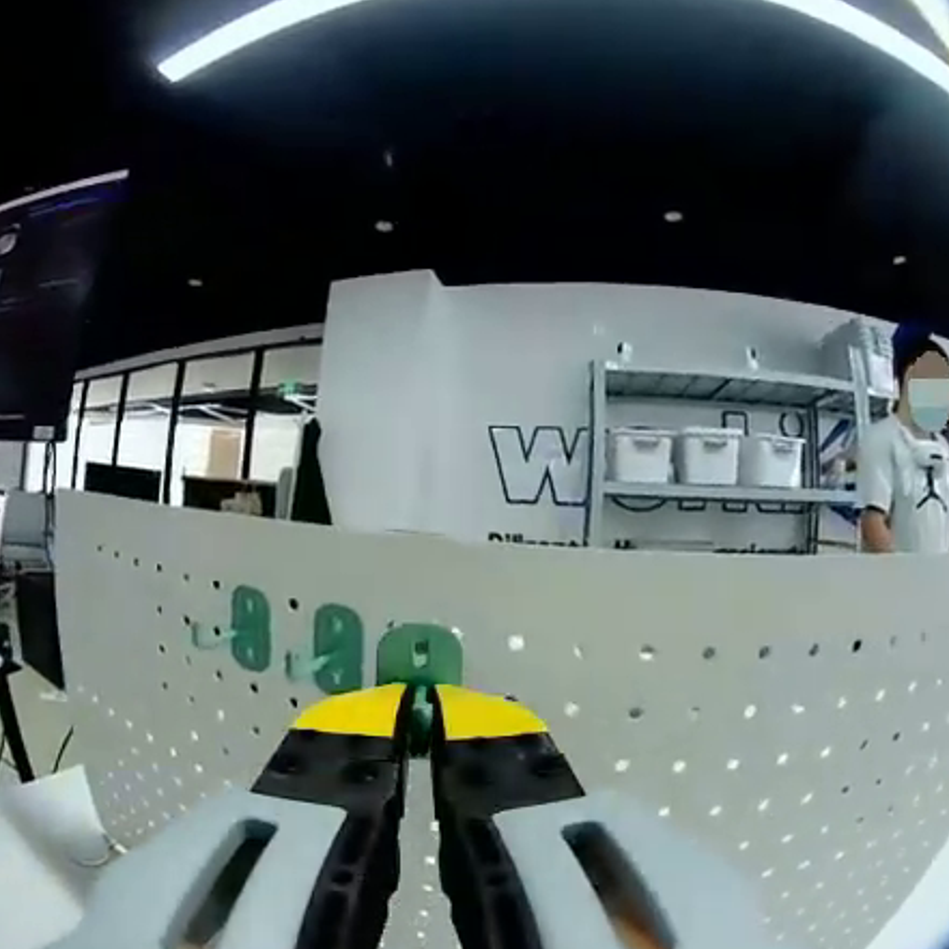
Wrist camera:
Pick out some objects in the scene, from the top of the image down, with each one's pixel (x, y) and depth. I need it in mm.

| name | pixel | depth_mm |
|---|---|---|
| grey metal shelf | [760, 388] | 1840 |
| white storage bin | [702, 455] | 1734 |
| white storage bin | [635, 455] | 1874 |
| white storage bin | [767, 461] | 1625 |
| large black monitor | [128, 483] | 2354 |

